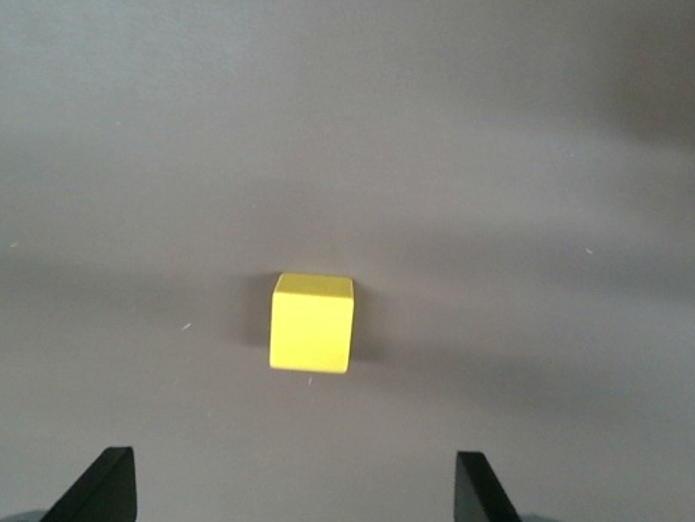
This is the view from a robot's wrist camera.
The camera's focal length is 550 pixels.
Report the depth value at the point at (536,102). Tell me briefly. About 349 mm from the camera.
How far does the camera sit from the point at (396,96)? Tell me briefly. It's 348 mm away.
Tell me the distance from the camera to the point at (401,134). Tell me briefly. Depth: 354 mm.
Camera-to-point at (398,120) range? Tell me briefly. Depth: 352 mm.
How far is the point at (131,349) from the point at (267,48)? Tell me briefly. Approximately 228 mm.
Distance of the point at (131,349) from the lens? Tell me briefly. The camera is 390 mm from the point at (131,349).
